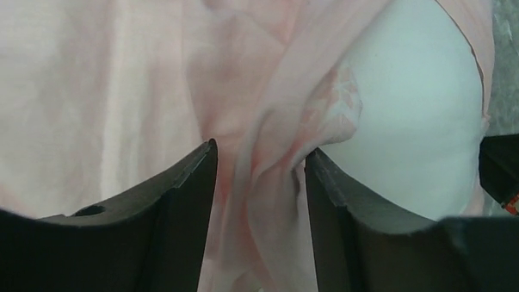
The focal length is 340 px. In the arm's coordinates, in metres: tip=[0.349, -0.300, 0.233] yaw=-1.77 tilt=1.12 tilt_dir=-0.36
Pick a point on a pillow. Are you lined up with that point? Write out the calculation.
Pillow: at (413, 100)
Where the gripper would land if lowered straight down: (257, 151)
Offset right in the picture ≈ 0.110 m
Offset up in the picture ≈ 0.038 m
Picture right, in the arm's axes = (cos(yaw), sin(yaw)) = (cos(-1.77), sin(-1.77)) = (-0.198, -0.980)
Picture up, in the arm's axes = (-sin(yaw), cos(yaw)) = (0.980, -0.198)
Move = offset right × picture right + offset up × picture up = 0.110 × (-0.198, -0.980) + 0.038 × (0.980, -0.198) = (0.015, -0.115) m
Goal = tip + move = (0.349, -0.300) + (0.015, -0.115) = (0.364, -0.415) m
Length of the move = √(0.015² + (-0.115)²) = 0.116 m
Lined up (within 0.02 m)? 0.116 ≥ 0.02, so no
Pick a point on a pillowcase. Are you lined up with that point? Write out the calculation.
Pillowcase: at (103, 31)
Where the gripper would land if lowered straight down: (257, 151)
Offset right in the picture ≈ -0.074 m
Offset up in the picture ≈ 0.057 m
Picture right, in the arm's axes = (cos(yaw), sin(yaw)) = (cos(-1.77), sin(-1.77)) = (-0.198, -0.980)
Picture up, in the arm's axes = (-sin(yaw), cos(yaw)) = (0.980, -0.198)
Move = offset right × picture right + offset up × picture up = -0.074 × (-0.198, -0.980) + 0.057 × (0.980, -0.198) = (0.071, 0.061) m
Goal = tip + move = (0.349, -0.300) + (0.071, 0.061) = (0.420, -0.239) m
Length of the move = √(0.071² + 0.061²) = 0.094 m
Lined up (within 0.02 m)? 0.094 ≥ 0.02, so no
